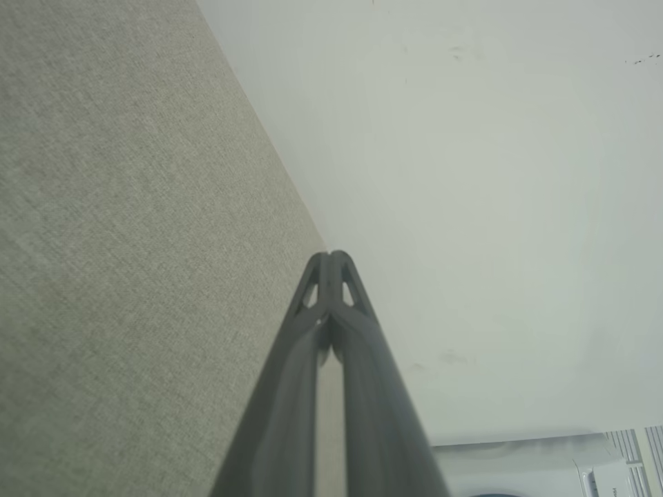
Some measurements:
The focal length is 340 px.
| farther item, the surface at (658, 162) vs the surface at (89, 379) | The surface at (658, 162). |
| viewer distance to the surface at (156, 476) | 6.5 inches. |
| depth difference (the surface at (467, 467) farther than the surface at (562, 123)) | 25.0 inches. |
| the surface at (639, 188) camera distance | 22.6 inches. |
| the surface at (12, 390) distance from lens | 4.8 inches. |
